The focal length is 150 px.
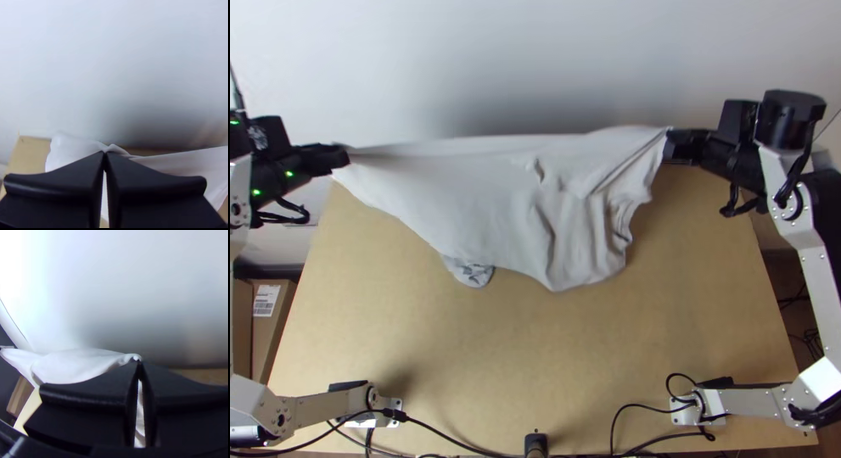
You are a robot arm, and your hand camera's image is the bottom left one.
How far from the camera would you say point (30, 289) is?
0.54 m

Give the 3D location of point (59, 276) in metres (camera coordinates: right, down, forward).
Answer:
(-0.200, -0.222, 0.439)

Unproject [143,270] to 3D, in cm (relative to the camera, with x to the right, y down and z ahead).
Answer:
(6.9, -18.7, 33.0)

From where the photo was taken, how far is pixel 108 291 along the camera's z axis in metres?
0.42

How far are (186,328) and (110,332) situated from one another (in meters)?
0.28

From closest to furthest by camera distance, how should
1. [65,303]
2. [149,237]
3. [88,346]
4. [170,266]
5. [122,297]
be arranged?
[149,237], [170,266], [122,297], [65,303], [88,346]

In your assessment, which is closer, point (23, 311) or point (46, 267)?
point (46, 267)

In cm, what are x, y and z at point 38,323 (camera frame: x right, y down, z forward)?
(-41.5, -9.9, 71.0)

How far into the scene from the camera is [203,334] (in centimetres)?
40.3

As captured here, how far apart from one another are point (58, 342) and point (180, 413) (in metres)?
0.80

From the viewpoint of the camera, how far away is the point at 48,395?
0.143ft

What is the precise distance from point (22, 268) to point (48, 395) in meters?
0.66

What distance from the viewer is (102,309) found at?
0.48 metres

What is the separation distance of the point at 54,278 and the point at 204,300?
19.46 inches

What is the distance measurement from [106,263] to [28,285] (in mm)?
412

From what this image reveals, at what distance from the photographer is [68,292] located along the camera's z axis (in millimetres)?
478

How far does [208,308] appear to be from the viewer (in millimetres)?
333

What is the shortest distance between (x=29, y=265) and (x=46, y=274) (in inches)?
4.03

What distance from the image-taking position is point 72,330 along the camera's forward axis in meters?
0.63

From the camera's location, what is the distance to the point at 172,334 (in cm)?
45.4

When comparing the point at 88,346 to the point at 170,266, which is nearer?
the point at 170,266

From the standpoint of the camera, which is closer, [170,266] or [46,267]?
[170,266]

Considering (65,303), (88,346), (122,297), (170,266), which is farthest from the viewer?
(88,346)
